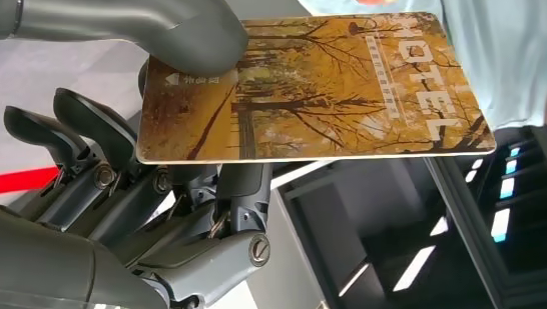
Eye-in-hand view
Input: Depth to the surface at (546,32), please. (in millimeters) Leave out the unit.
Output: 474
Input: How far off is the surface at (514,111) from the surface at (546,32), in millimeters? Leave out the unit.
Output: 85
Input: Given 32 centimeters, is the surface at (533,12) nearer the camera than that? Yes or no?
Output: No
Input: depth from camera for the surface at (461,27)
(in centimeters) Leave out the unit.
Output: 44.8
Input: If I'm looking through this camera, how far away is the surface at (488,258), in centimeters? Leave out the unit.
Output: 271.1
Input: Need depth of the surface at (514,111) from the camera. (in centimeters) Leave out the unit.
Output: 48.7
